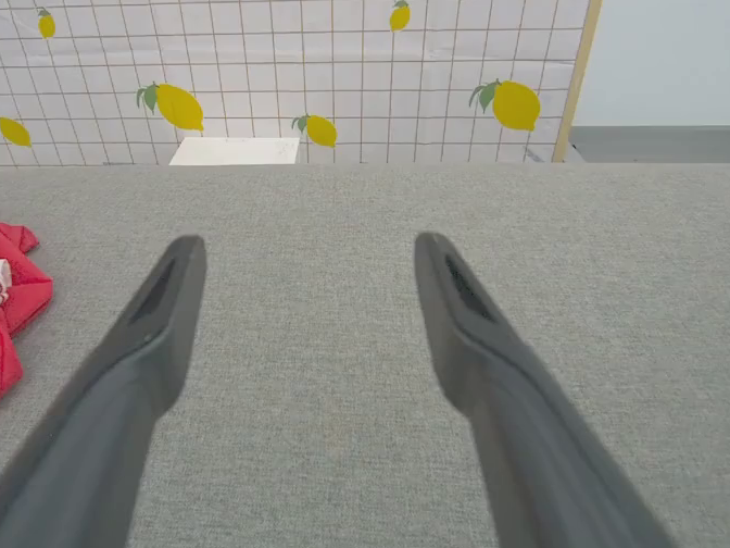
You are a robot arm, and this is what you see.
Between the point at (104, 124) and the point at (248, 262), the one that lies farther from the camera is the point at (104, 124).
The additional distance from the camera to the point at (224, 191), beyond the point at (340, 499), is 0.180 metres.
The camera is separated from the point at (88, 53) by 0.848 metres.
Compared with the point at (632, 346), the point at (143, 85) is farther from the lens by 0.597 metres.
The real-world distance between the point at (632, 346) and the point at (88, 53) is approximately 0.932 metres.
